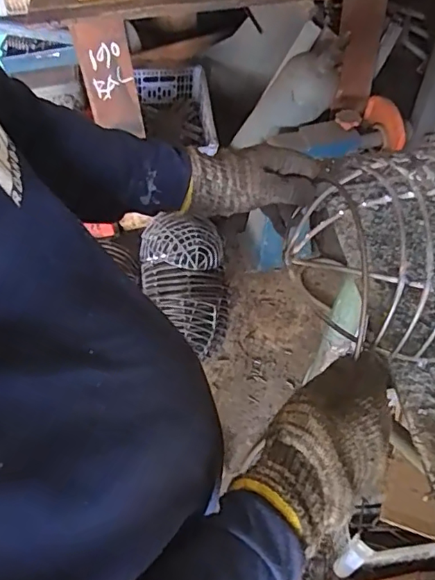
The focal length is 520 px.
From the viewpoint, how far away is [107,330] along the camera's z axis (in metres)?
0.335

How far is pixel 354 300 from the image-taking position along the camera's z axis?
75.3cm

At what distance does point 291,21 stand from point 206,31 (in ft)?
1.265

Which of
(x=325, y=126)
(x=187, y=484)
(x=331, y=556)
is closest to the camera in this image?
(x=187, y=484)

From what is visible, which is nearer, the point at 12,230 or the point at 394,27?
the point at 12,230

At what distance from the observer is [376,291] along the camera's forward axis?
535 mm

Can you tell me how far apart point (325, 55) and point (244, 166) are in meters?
0.918

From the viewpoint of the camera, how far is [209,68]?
1.942m

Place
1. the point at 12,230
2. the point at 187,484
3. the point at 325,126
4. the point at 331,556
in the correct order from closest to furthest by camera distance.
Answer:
the point at 12,230
the point at 187,484
the point at 331,556
the point at 325,126

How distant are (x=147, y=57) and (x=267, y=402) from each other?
1.428 m

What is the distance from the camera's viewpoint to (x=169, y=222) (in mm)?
1480

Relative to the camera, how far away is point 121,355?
0.334 m

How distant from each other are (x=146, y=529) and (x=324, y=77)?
4.148ft

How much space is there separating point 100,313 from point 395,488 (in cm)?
89.0

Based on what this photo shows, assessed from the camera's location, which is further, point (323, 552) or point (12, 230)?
point (323, 552)

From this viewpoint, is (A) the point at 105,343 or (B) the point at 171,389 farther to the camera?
(B) the point at 171,389

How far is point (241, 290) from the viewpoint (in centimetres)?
162.5

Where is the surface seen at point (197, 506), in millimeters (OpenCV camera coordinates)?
(-14, 149, 366)

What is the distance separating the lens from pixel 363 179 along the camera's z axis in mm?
604

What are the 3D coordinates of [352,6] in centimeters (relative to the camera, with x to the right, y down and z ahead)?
(33.3, -69.7, 127.0)

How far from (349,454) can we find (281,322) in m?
1.159

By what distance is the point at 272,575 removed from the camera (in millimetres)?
347

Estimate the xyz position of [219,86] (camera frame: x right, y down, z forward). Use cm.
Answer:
(0.8, -78.1, 198.1)
